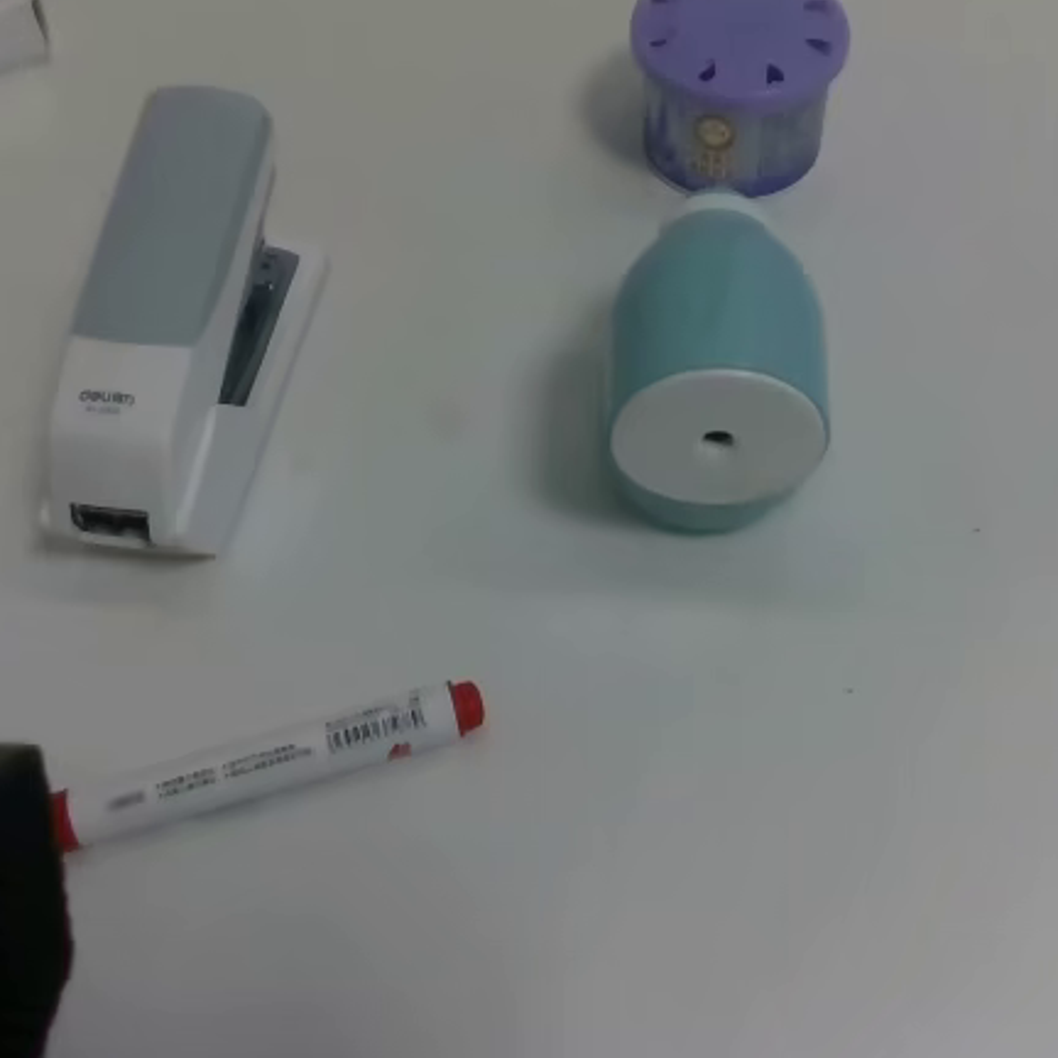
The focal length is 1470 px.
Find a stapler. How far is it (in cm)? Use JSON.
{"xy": [175, 317], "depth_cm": 41.9}
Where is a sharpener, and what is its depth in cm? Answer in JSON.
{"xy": [718, 373], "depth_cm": 38.2}
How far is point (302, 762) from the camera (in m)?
0.398
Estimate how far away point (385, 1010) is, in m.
0.368
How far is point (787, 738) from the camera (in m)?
0.414
